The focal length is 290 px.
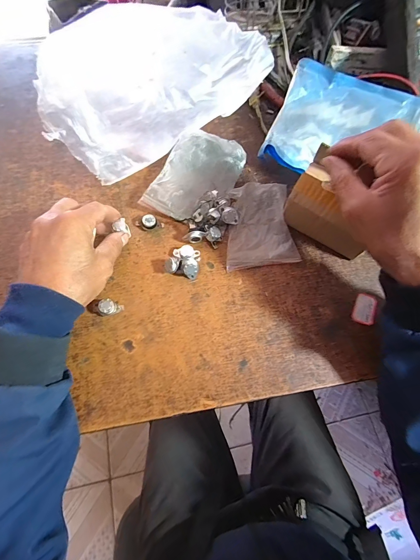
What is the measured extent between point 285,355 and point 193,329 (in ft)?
0.34

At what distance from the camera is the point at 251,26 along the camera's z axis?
503 millimetres

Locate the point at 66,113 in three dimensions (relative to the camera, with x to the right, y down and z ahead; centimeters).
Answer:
(-15.1, -17.5, 30.5)

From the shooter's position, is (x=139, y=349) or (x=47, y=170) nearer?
(x=139, y=349)

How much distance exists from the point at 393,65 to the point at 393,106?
101 millimetres

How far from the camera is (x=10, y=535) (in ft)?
0.73

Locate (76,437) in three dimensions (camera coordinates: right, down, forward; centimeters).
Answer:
(-12.6, 14.9, 27.5)

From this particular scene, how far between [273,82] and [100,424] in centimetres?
54.4

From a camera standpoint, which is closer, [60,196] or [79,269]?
[79,269]

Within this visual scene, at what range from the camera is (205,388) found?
0.30 metres

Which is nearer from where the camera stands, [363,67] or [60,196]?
[60,196]

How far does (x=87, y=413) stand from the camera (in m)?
0.28

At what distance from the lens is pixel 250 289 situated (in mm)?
338

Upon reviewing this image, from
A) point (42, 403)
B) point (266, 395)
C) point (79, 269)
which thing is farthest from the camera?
point (266, 395)

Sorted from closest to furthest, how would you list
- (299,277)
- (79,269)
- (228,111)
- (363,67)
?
(79,269), (299,277), (228,111), (363,67)

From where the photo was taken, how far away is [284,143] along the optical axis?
0.39 metres

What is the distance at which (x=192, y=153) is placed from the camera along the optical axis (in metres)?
0.37

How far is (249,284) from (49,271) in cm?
20.7

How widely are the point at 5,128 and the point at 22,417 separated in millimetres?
402

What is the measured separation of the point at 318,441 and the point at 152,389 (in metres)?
0.42

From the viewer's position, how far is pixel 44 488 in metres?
0.25

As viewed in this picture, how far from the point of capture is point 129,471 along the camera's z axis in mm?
983

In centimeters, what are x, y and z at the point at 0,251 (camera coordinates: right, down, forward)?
(-25.1, -3.4, 34.7)
